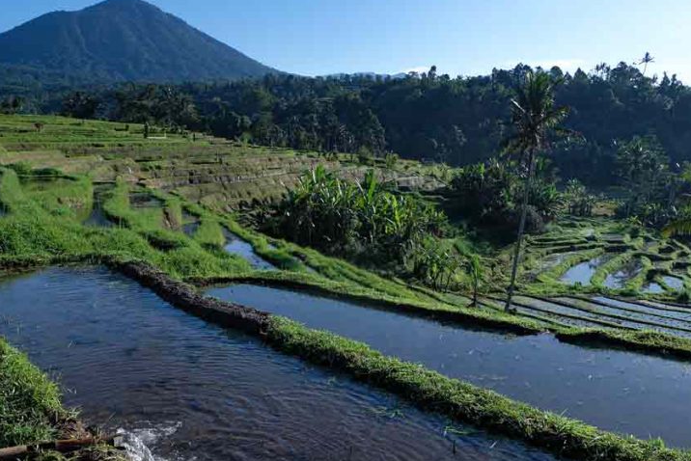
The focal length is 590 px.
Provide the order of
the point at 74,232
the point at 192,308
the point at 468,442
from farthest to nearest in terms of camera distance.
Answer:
the point at 74,232, the point at 192,308, the point at 468,442

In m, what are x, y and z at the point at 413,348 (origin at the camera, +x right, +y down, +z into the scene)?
(1.53, 2.67, 13.37)

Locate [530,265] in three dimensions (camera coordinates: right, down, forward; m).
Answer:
(15.26, 2.91, 49.07)

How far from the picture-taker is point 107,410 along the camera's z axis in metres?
8.91

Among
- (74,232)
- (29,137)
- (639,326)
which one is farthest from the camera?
(29,137)

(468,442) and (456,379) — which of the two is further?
(456,379)

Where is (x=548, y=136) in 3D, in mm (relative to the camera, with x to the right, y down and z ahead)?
(10534, -4880, 30812)

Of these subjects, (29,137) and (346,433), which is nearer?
(346,433)

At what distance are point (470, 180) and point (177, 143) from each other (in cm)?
3097

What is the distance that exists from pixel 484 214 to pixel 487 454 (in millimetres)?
54667

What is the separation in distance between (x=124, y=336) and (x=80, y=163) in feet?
101

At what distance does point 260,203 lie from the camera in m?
44.2

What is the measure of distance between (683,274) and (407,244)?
2872cm

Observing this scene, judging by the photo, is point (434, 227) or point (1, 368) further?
point (434, 227)

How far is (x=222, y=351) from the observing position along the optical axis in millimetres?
11779

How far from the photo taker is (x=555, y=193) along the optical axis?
6553 centimetres

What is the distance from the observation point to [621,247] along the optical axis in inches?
2314

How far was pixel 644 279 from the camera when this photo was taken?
47.8 m

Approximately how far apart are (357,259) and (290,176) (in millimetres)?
18742

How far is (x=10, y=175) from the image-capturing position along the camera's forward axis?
101ft

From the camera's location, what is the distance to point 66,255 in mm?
18697

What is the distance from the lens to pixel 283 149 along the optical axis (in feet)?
242

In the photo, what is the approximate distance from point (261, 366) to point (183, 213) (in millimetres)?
24396
